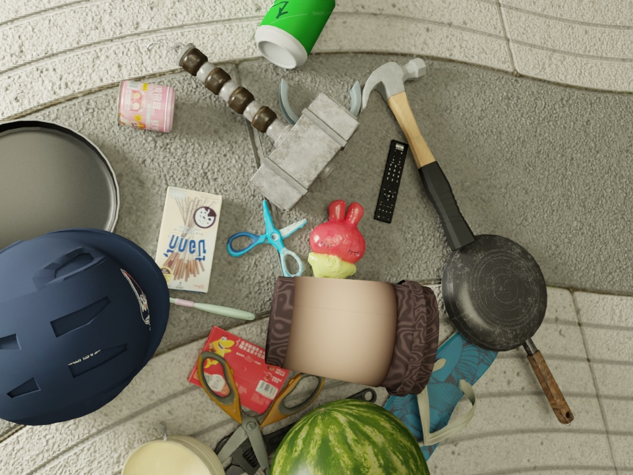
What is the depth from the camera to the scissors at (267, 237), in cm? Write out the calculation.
Opposite edges: (228, 239), (303, 268)
Actual span parallel to the image plane ≈ 12.7 cm
Apparent span = √((303 − 228)² + (268 − 239)²) = 80 px
Focal length ≈ 610 px
Distance = focal length × actual span / apparent span = 610 × 12.7 / 80 = 96.8 cm
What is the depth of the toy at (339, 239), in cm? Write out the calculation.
Opposite edges: (336, 200), (336, 278)
Actual span parallel to the image plane ≈ 12.4 cm
Apparent span = 278 − 200 = 78 px
Distance = focal length × actual span / apparent span = 610 × 12.4 / 78 = 97.0 cm
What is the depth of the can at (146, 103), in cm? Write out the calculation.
Opposite edges: (118, 102), (174, 110)
Actual span parallel to the image plane ≈ 8.2 cm
Apparent span = √((174 − 118)² + (110 − 102)²) = 57 px
Distance = focal length × actual span / apparent span = 610 × 8.2 / 57 = 87.8 cm
